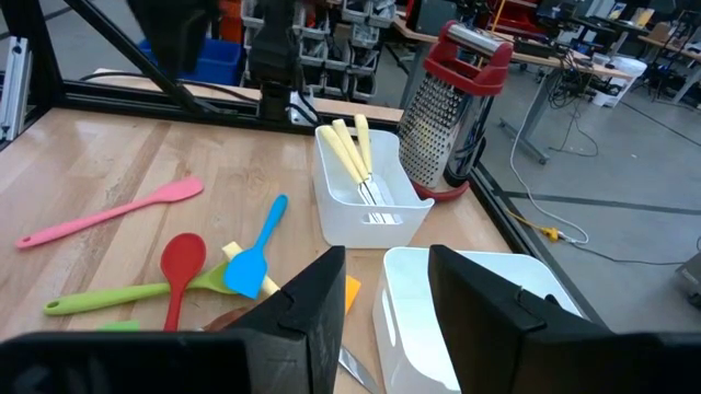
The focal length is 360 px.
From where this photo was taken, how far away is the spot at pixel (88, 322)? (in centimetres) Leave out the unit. 32.2
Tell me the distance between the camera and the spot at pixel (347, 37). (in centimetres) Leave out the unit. 223.8
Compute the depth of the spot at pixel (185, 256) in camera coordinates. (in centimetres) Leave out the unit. 37.3
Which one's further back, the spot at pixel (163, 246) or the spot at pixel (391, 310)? spot at pixel (163, 246)
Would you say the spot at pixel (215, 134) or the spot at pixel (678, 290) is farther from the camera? spot at pixel (678, 290)
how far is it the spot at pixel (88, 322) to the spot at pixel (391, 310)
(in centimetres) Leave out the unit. 28.0
